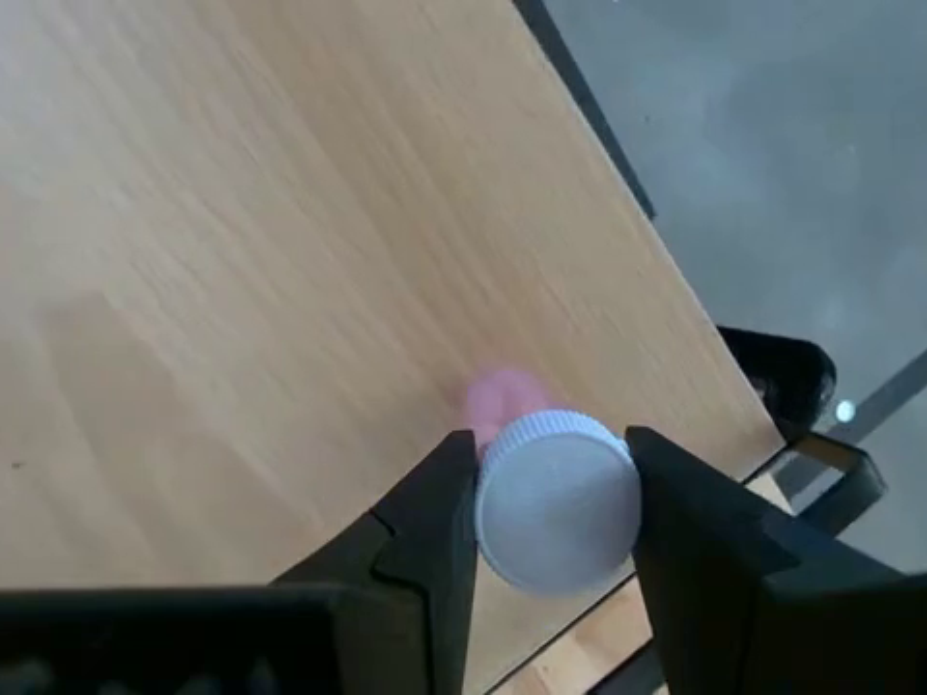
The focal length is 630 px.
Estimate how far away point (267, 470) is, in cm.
15.1
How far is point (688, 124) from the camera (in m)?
1.20
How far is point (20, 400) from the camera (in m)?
0.14
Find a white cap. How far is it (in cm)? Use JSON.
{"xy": [557, 500], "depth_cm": 9.1}
